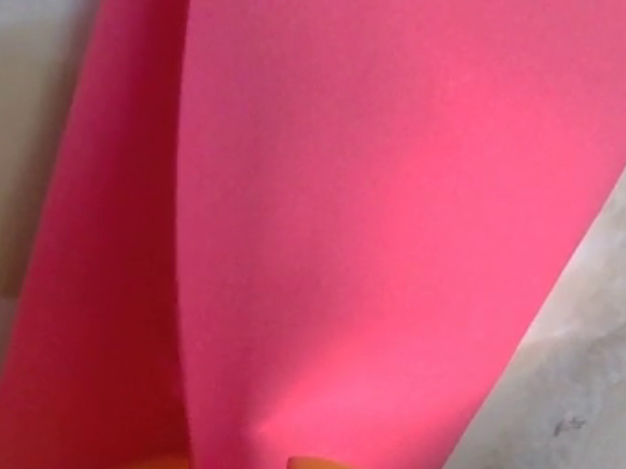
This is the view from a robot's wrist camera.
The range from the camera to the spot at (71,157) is 6 centimeters.
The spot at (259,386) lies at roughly 9 centimeters from the camera.
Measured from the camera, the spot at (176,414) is 9 centimeters away.
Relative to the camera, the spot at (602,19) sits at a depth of 10 centimeters.
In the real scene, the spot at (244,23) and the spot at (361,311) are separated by 5 centimeters, point to point.
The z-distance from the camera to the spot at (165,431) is 9 centimeters.
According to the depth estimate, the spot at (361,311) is 10 centimeters from the camera.
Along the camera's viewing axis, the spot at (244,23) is 7 centimeters out.
